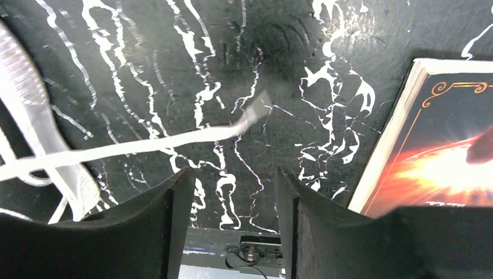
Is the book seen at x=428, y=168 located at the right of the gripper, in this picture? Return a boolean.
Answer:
True
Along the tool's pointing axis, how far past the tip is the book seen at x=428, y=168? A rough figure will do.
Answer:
3 centimeters
